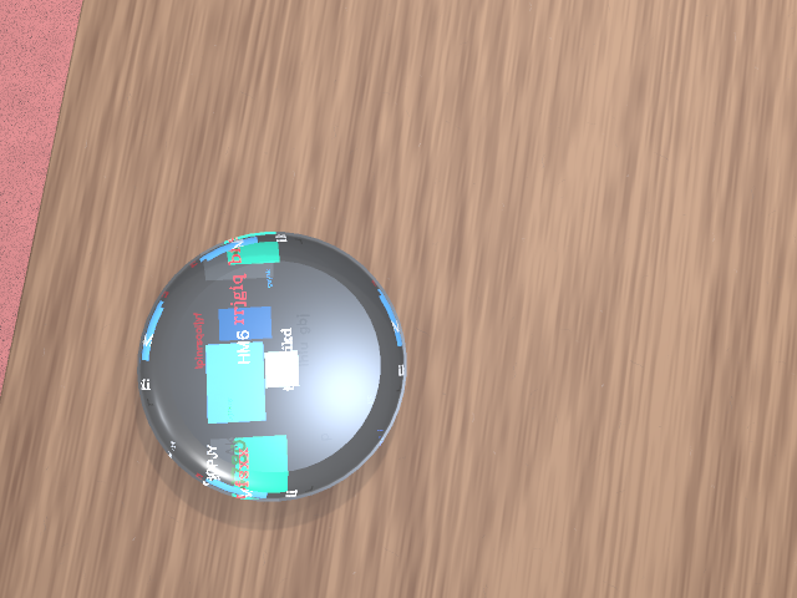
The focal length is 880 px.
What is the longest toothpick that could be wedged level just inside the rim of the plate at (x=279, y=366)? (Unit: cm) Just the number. 19
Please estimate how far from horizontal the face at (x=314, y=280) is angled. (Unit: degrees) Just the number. 0
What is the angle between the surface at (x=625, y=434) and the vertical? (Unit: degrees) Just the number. 90
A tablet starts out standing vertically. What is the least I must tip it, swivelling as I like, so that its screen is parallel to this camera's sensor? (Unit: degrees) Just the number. 83
